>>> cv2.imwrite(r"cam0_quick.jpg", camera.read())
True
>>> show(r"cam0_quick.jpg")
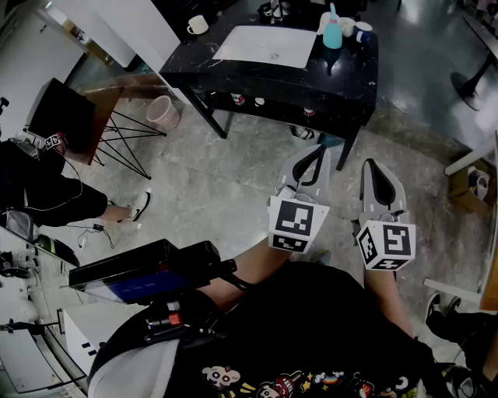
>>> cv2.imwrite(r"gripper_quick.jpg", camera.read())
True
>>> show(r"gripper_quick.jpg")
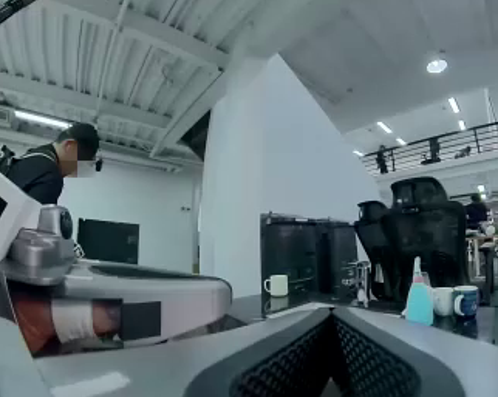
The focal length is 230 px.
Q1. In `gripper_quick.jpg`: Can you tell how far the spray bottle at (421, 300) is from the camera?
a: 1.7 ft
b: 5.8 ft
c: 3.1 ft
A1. a

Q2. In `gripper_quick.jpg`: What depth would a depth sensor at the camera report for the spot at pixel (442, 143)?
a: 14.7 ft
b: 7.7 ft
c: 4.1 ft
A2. a

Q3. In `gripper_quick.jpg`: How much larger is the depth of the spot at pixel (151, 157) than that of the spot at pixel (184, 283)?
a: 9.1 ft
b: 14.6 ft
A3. b

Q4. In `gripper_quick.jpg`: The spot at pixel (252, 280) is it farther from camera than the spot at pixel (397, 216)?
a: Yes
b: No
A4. a

